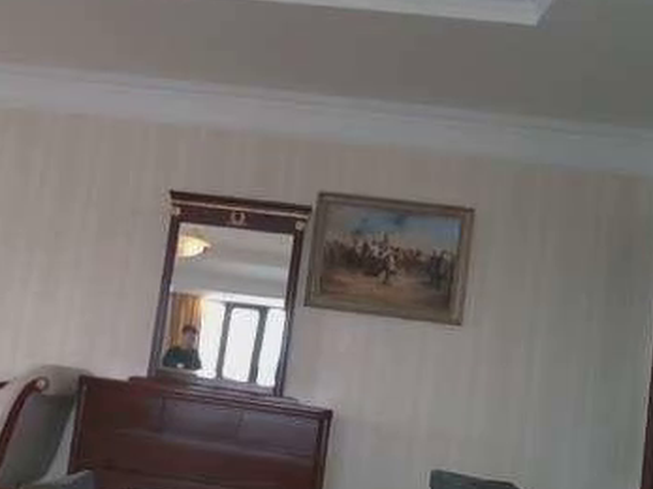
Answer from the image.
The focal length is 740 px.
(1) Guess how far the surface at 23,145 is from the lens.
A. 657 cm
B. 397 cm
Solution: B.
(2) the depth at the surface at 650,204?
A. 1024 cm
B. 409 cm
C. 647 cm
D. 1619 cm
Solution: B.
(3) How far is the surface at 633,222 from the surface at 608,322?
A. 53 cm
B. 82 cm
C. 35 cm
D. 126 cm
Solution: A.
